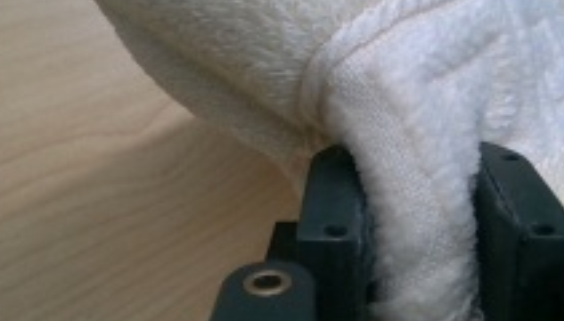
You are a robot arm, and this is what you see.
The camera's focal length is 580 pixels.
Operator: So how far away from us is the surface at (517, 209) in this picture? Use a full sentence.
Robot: The surface at (517, 209) appears at a camera distance of 7.8 centimeters.
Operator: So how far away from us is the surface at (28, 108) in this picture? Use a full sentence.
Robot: The surface at (28, 108) appears at a camera distance of 25.2 centimeters.
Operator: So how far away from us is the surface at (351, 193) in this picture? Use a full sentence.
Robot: The surface at (351, 193) appears at a camera distance of 8.7 centimeters.
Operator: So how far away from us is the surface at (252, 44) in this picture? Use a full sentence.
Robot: The surface at (252, 44) appears at a camera distance of 9.4 centimeters.
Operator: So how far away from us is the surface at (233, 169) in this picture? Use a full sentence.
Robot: The surface at (233, 169) appears at a camera distance of 24.7 centimeters.
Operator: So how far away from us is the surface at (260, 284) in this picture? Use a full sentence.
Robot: The surface at (260, 284) appears at a camera distance of 7.2 centimeters.
